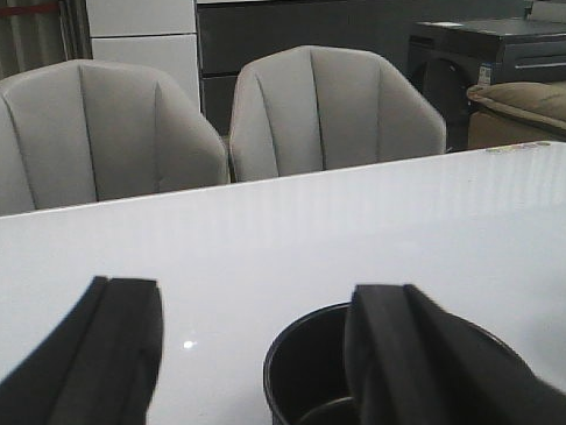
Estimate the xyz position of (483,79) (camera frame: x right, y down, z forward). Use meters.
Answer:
(0.703, -0.467, 2.031)

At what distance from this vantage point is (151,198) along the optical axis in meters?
0.883

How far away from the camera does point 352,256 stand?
70.5 centimetres

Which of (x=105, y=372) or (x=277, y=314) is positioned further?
(x=277, y=314)

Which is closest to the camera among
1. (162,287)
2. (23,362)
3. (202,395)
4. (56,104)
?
(23,362)

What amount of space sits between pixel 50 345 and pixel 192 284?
22.48 inches

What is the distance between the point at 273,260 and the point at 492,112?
1446 mm

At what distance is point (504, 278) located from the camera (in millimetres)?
656

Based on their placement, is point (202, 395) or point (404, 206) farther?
point (404, 206)

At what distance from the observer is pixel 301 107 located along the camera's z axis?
1.260 metres

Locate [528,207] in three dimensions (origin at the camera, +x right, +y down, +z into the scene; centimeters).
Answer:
(34.7, -0.7, 83.4)

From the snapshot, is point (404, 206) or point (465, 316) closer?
point (465, 316)

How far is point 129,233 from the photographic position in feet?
2.531

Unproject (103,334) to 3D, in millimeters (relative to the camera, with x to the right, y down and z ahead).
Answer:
(-28, 19, 88)

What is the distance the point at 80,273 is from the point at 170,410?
270 mm

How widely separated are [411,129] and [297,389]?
0.904 metres

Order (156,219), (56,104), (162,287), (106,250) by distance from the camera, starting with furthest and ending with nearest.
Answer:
(56,104), (156,219), (106,250), (162,287)

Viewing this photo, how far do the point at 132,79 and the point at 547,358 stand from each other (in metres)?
0.900

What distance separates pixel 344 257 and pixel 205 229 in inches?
7.77

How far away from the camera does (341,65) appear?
1.279 meters

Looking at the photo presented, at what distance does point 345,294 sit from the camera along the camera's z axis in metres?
0.629

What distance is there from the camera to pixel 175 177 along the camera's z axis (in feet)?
3.719

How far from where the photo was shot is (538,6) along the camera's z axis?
8.364 ft
